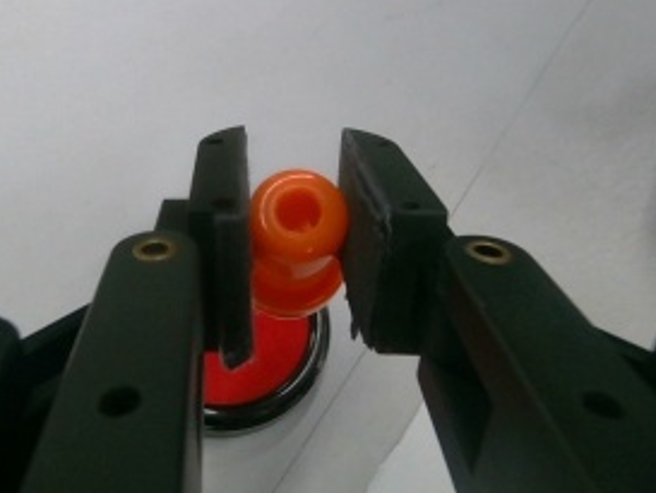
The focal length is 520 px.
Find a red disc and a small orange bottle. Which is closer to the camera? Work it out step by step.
Red disc: at (236, 385), depth ~ 15.1 cm
Small orange bottle: at (296, 205), depth ~ 10.2 cm
Compare the depths: 10.2 < 15.1
Closer: small orange bottle
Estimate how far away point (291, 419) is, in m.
0.158
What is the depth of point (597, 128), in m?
0.253
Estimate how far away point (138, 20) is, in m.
0.267
